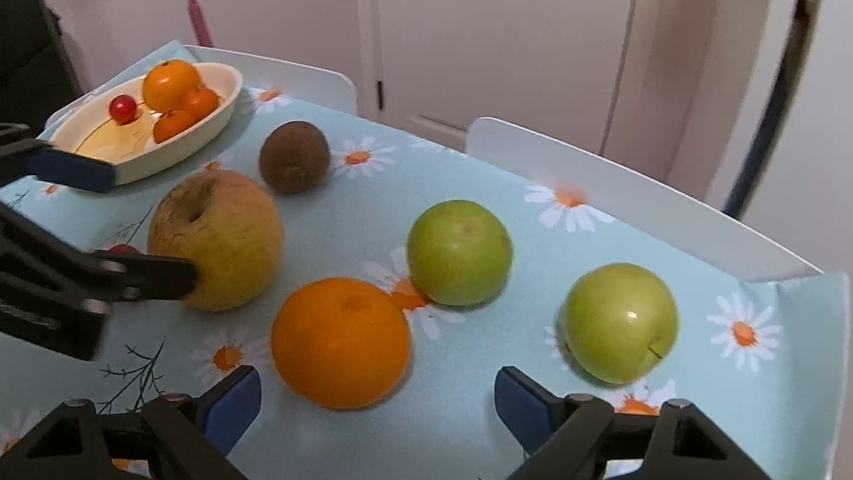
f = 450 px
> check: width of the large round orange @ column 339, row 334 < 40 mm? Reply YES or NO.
NO
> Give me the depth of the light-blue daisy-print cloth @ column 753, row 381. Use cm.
about 17.5 cm
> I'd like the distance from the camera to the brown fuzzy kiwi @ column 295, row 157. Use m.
about 0.283 m
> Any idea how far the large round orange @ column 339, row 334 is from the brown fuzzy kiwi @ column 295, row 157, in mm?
about 152 mm
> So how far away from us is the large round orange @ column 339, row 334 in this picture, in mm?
about 172 mm
